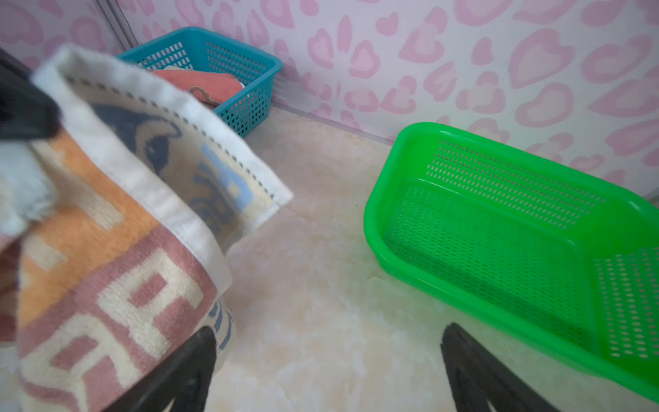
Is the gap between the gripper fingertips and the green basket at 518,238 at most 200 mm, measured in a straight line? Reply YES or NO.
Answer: NO
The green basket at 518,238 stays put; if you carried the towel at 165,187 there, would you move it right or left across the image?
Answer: Right
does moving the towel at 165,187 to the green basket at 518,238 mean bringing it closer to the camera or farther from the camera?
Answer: Farther
